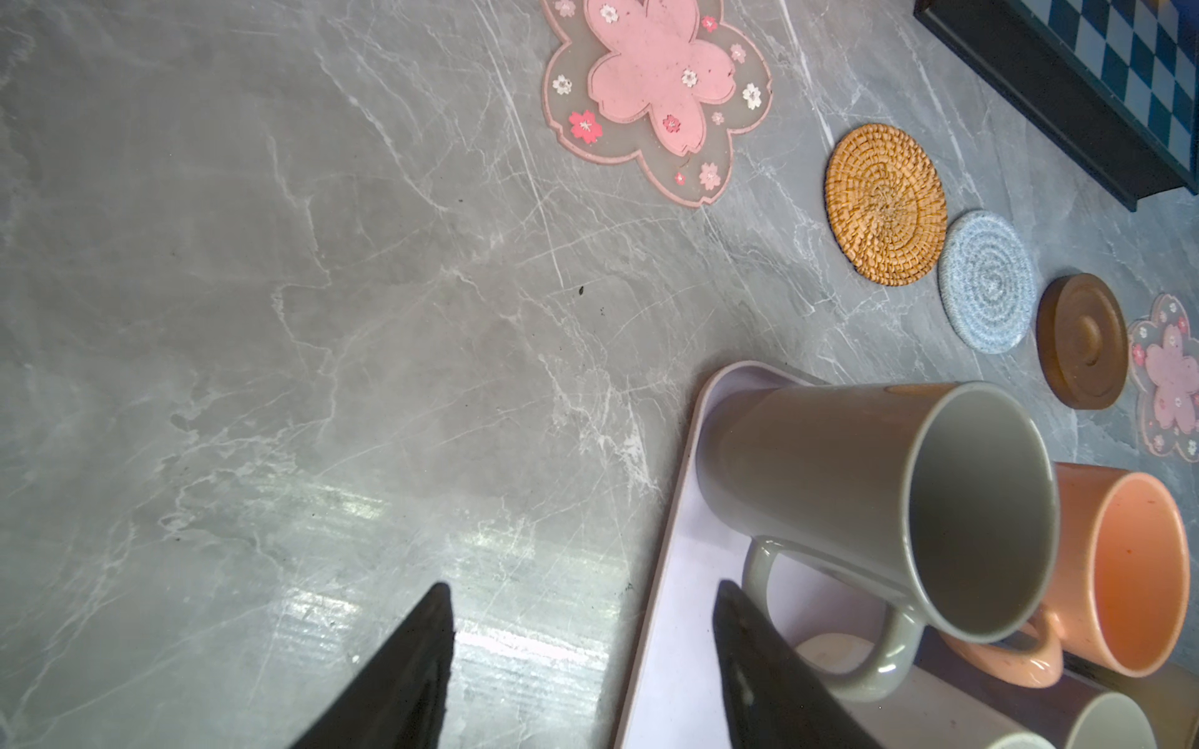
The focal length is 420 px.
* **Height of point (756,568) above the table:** 0.037 m
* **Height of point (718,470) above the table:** 0.019 m
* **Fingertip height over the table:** 0.119 m
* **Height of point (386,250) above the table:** 0.000 m
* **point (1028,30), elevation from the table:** 0.034 m
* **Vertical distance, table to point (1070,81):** 0.029 m
